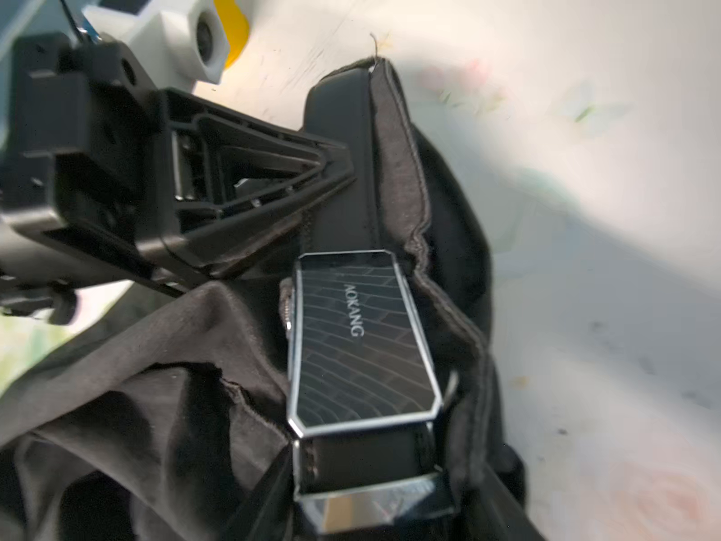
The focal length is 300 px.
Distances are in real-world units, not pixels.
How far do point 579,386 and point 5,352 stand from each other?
588 millimetres

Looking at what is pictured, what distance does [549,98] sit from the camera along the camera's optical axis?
0.763ft

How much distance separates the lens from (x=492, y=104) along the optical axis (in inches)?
9.68

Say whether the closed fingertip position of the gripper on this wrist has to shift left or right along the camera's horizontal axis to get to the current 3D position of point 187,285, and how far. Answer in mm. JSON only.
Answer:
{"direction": "left", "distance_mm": 85}

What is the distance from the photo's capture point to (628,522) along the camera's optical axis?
157mm

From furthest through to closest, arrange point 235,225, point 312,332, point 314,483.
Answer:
point 235,225 > point 312,332 > point 314,483

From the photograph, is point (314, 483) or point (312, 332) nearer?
point (314, 483)

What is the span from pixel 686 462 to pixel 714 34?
26.2cm

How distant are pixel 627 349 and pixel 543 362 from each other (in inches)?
1.82

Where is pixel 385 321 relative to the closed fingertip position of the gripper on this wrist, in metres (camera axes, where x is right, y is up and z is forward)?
(0.007, 0.036, 0.011)

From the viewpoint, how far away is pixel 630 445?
0.539 ft

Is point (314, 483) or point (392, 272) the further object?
point (392, 272)

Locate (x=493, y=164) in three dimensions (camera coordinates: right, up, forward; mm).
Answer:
(102, 75, 232)

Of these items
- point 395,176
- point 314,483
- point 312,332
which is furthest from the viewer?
point 395,176

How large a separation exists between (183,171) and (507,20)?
0.958ft

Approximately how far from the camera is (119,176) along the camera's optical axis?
4.32 inches

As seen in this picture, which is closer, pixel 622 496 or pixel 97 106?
pixel 97 106

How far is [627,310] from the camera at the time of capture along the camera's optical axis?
18.1cm

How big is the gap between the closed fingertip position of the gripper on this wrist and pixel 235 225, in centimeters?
9.5

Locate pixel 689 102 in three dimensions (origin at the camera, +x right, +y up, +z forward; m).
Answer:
(0.220, 0.105, 0.202)

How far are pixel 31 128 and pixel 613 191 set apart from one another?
0.957 ft

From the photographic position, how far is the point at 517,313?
0.199m

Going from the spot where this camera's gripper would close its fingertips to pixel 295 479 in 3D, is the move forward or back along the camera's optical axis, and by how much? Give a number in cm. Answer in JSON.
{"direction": "back", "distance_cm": 1.8}

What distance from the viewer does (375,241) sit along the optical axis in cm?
14.1

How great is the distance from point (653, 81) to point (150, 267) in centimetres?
33.2

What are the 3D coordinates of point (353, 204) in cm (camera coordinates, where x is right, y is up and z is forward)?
(-0.4, 3.1, 15.1)

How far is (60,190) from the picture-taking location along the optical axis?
9.4cm
